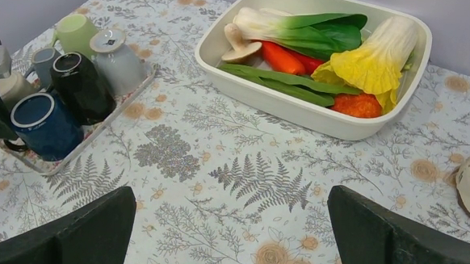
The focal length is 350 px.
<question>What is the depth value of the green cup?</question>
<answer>63.5 centimetres.</answer>
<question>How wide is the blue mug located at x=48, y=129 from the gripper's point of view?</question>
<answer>11.3 centimetres.</answer>
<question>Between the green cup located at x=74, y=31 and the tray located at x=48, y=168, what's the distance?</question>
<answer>25.4 centimetres.</answer>
